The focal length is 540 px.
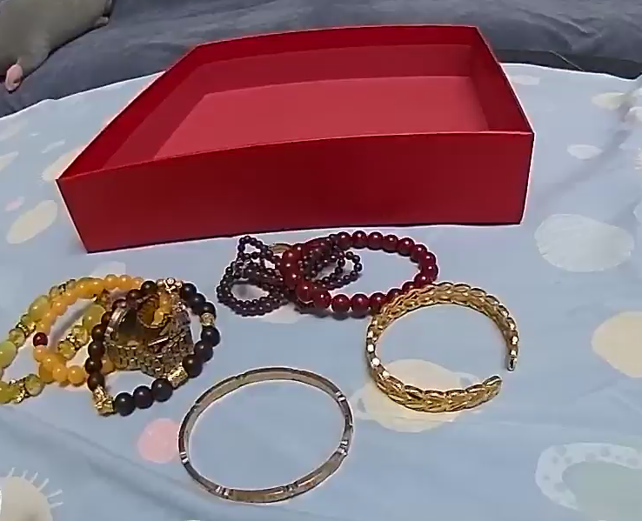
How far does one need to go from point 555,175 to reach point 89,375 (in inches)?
10.53

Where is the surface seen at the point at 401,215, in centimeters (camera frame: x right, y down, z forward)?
(3.8, -2.2, 26.2)

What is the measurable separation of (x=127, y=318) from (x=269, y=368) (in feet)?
0.22

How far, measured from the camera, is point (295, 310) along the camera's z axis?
228 mm

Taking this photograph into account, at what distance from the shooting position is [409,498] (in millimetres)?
150

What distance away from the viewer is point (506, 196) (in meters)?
0.25

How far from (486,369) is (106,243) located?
0.705ft

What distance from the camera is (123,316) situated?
21.9cm

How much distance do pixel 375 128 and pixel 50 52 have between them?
110.1 centimetres

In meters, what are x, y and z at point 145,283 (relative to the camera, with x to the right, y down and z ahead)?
(-0.081, 0.008, 0.239)

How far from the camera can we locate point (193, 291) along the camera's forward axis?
23.8cm

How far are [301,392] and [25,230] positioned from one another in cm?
26.3

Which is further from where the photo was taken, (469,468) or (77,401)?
(77,401)

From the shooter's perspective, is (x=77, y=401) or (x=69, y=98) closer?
(x=77, y=401)

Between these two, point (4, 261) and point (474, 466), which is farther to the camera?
point (4, 261)

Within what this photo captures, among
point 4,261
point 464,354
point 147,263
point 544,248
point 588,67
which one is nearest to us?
point 464,354

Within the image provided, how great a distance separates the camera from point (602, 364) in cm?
17.9

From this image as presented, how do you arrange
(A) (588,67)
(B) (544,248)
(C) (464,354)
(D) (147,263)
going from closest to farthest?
(C) (464,354), (B) (544,248), (D) (147,263), (A) (588,67)

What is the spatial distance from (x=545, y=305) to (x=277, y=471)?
0.414ft

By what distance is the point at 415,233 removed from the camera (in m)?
0.26

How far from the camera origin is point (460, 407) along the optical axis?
17.4 centimetres

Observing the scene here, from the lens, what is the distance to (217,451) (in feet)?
0.58

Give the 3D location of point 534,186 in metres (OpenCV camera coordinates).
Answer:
(0.117, -0.045, 0.287)
